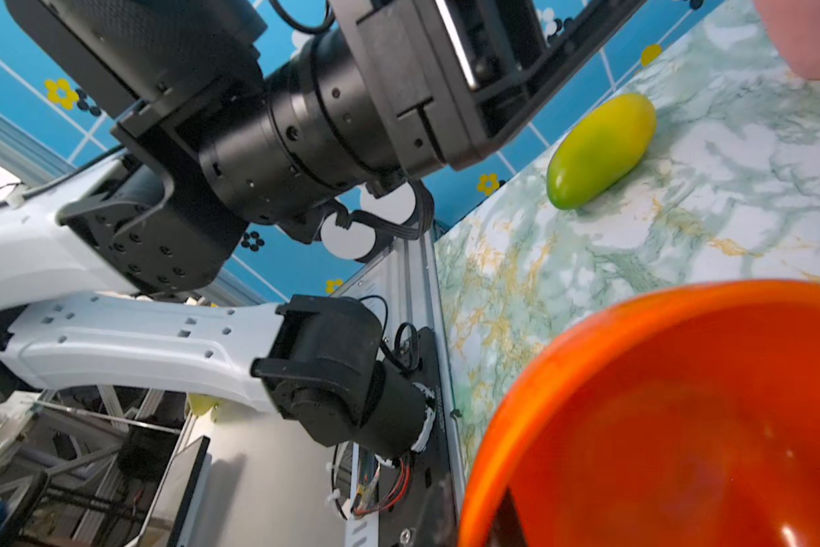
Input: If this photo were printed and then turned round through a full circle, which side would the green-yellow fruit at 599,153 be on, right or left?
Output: Right.
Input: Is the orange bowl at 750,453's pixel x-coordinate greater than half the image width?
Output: Yes.
